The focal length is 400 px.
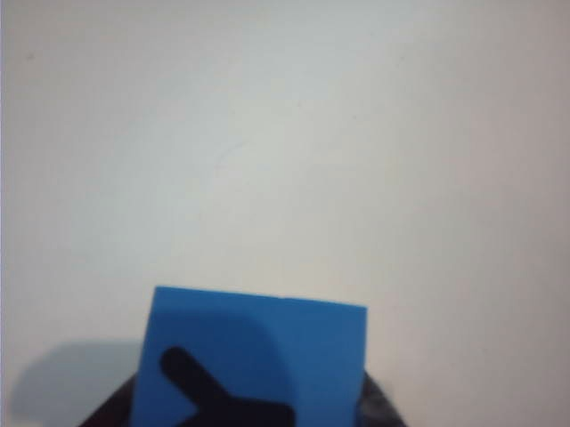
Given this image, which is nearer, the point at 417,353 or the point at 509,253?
the point at 417,353

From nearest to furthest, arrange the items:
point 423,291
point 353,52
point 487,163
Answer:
point 423,291 → point 487,163 → point 353,52

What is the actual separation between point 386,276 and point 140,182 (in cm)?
13.7

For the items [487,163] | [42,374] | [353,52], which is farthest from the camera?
[353,52]

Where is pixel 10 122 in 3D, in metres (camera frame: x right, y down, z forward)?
(-0.151, -0.049, 0.216)

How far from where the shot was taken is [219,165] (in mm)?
221

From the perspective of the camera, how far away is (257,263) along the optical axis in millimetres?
203

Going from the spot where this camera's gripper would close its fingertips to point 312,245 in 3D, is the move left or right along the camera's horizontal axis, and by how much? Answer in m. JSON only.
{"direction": "right", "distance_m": 0.019}

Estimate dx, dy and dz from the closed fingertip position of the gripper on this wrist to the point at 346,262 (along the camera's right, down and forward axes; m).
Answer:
(0.037, -0.013, 0.113)

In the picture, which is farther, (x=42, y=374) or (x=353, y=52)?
(x=353, y=52)

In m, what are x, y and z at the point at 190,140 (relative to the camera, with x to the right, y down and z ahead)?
(-0.057, -0.041, 0.225)

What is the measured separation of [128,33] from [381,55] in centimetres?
15.9

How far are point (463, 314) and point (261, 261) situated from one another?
0.346 ft

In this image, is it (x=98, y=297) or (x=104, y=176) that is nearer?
(x=98, y=297)

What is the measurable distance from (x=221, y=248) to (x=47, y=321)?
0.083m

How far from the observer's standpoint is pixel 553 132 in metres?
0.256

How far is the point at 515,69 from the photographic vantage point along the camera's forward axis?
27.3 centimetres

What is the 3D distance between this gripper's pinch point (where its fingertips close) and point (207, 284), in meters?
0.106

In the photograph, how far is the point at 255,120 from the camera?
23.4 centimetres

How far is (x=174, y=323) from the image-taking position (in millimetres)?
91

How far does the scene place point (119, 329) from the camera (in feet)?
0.604

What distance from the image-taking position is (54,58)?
0.771ft

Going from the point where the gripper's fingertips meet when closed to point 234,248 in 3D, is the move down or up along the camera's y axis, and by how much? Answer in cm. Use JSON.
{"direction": "up", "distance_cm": 2.1}

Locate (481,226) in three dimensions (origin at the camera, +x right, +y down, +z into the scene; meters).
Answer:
(0.105, 0.007, 0.225)

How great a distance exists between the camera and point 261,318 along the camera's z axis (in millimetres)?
92

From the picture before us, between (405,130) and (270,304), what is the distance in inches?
7.16

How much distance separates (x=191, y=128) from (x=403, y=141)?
124 mm
